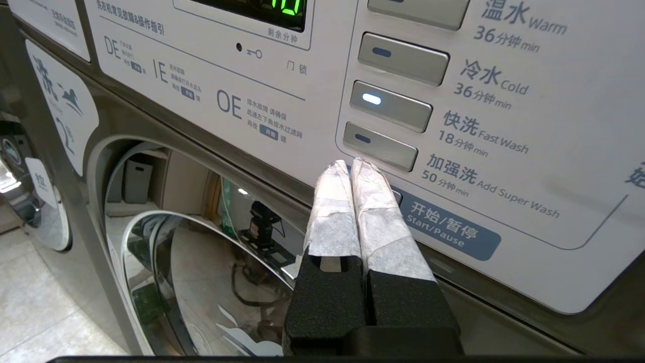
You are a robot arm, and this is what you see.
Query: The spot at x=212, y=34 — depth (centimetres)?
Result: approximately 15.8 centimetres
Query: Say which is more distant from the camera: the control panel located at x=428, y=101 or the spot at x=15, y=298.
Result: the spot at x=15, y=298
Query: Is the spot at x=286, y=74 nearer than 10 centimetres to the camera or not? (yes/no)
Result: no
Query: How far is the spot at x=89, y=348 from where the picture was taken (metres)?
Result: approximately 0.891 metres
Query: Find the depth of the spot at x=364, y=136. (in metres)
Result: approximately 0.136 metres
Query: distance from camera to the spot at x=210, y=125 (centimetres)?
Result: approximately 18.5 centimetres
